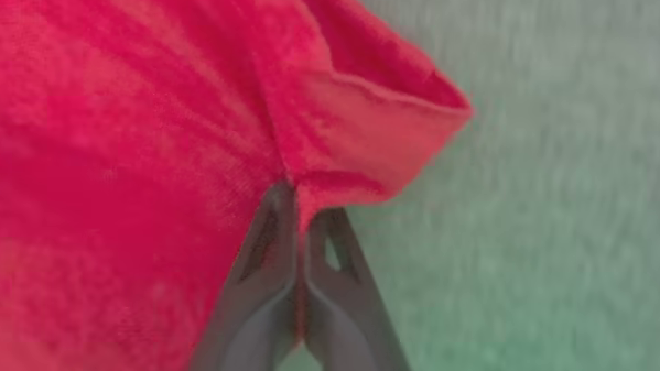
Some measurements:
the point at <334, 18> distance to camera: 108 mm
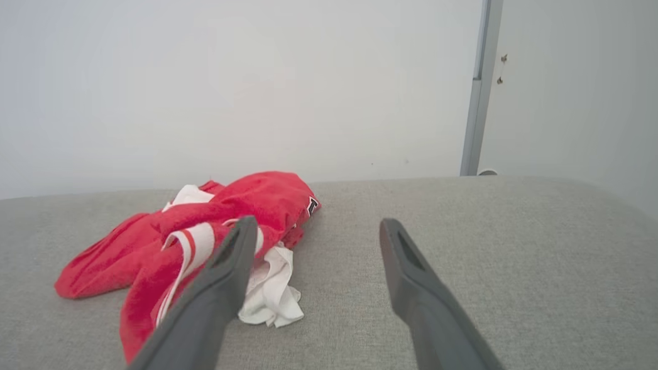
the point at <374, 5> distance to camera: 475 mm
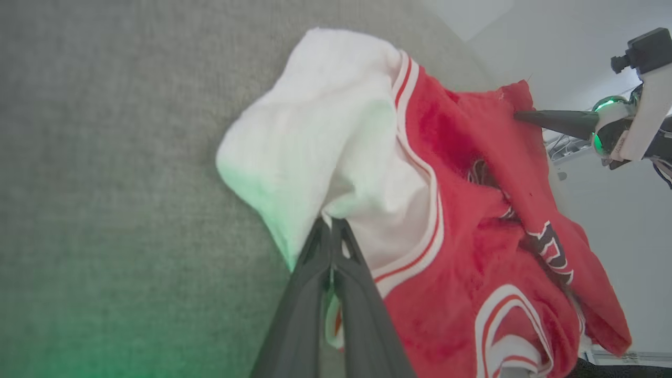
the point at <90, 30> distance to camera: 79 mm
